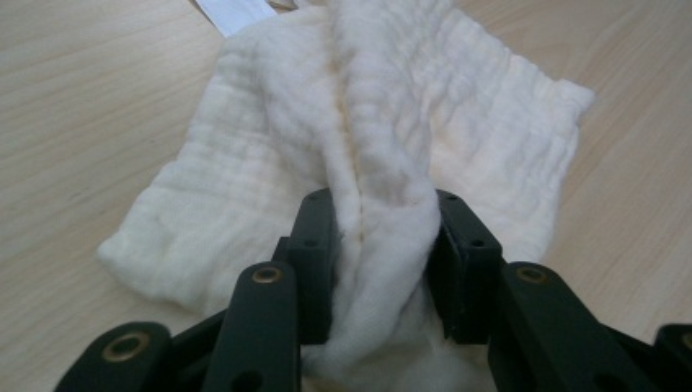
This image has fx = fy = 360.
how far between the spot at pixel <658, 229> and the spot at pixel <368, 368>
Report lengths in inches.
5 inches
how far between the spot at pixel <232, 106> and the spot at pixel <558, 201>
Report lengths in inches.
5 inches
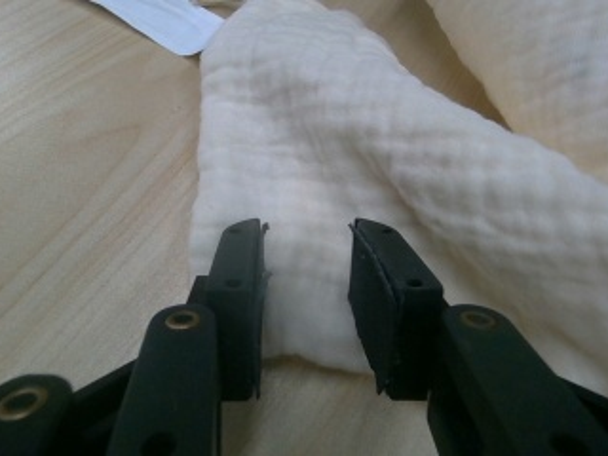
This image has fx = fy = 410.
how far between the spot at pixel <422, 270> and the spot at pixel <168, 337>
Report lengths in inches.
2 inches
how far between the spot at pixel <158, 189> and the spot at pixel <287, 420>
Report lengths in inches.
3 inches
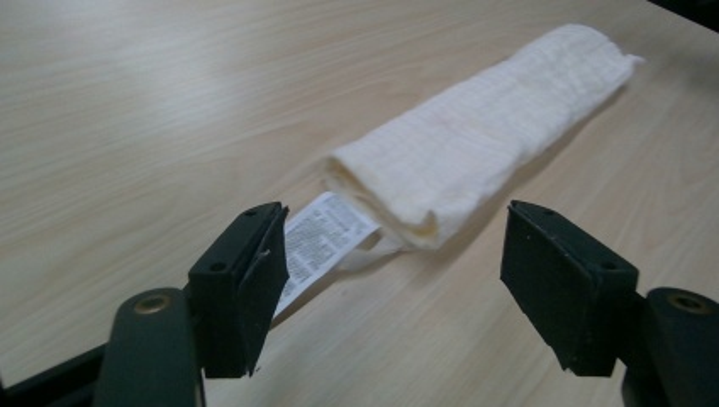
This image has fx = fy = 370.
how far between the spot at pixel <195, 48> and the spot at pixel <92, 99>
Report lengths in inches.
3 inches
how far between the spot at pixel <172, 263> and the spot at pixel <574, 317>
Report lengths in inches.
6 inches
